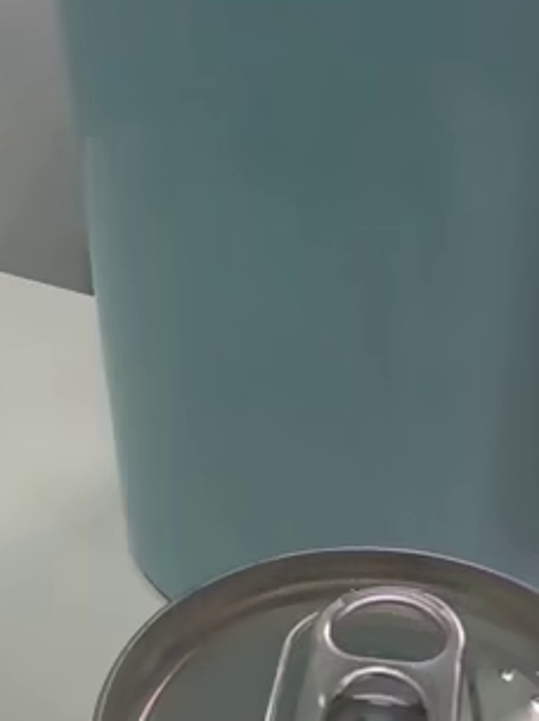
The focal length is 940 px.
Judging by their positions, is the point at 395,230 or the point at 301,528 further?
the point at 301,528

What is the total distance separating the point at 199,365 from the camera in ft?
0.693

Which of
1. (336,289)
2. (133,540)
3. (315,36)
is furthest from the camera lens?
(133,540)

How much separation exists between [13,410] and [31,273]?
140.5cm

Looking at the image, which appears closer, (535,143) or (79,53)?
(535,143)

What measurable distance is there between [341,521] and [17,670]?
9.3cm

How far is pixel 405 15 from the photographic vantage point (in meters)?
0.166

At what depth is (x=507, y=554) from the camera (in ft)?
0.736

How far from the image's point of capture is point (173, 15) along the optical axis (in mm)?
179

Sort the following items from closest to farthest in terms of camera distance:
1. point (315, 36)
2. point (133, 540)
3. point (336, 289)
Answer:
1. point (315, 36)
2. point (336, 289)
3. point (133, 540)

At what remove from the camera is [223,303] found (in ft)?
0.656

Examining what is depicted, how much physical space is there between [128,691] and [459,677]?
0.032m

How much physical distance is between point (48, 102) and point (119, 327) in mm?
1540

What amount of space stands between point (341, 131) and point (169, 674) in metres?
0.115

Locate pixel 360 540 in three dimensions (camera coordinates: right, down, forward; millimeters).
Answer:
(21, 42, 216)

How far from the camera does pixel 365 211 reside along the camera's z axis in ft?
0.597

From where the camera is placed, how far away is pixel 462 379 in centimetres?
19.8

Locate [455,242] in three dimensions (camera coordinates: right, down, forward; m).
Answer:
(0.036, -0.022, 0.184)

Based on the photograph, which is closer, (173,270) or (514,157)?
(514,157)

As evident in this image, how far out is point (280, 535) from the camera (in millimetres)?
220

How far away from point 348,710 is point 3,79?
1.633 meters

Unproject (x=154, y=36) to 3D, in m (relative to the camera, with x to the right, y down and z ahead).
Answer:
(-0.021, -0.059, 0.184)

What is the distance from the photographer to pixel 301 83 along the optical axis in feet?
0.571
